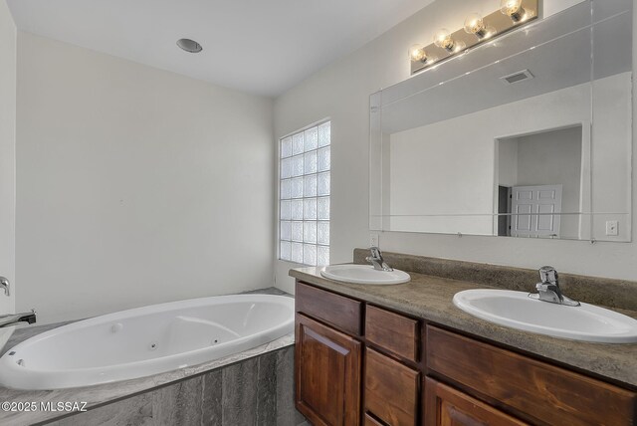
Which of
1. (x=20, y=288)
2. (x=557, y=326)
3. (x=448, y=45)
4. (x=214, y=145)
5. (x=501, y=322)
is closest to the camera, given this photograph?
(x=501, y=322)

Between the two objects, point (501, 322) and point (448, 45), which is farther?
point (448, 45)

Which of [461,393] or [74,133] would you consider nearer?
[461,393]

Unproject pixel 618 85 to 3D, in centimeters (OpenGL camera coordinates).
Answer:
(113, 48, -111)

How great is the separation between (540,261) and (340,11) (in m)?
1.74

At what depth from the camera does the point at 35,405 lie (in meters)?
1.13

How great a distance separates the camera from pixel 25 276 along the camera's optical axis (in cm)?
203

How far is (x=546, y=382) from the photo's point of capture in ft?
2.38

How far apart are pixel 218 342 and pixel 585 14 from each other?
2.82m

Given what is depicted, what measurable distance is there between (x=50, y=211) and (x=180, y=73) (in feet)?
4.88

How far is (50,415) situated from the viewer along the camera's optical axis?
1086mm

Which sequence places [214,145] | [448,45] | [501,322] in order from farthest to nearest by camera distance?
[214,145] > [448,45] > [501,322]

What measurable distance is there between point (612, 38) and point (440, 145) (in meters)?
0.76

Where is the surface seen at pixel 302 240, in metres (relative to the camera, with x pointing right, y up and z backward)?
(-0.15, -0.26, -2.78)

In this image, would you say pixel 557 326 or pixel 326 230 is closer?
pixel 557 326

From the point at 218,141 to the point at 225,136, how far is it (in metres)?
0.09

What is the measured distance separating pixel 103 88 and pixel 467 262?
282 cm

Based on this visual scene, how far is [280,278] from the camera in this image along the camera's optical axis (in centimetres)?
301

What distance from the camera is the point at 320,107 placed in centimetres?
249

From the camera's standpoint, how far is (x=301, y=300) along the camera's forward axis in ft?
5.34

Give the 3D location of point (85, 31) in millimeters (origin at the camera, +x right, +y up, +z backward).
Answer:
(-1602, 1247, -2027)

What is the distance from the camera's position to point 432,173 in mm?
1713

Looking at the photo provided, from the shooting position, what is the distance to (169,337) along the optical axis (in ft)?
7.21
